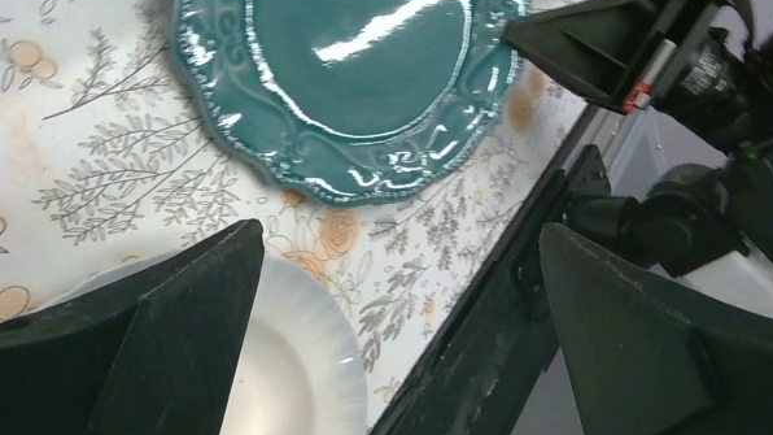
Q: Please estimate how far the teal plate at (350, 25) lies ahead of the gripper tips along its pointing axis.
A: 15.6 centimeters more.
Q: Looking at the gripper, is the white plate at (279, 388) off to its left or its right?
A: Should be left.
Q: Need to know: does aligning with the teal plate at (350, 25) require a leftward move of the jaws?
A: Yep
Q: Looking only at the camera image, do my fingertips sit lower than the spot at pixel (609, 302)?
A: Nope.
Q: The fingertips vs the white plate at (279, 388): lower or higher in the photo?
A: The fingertips are higher in the photo.
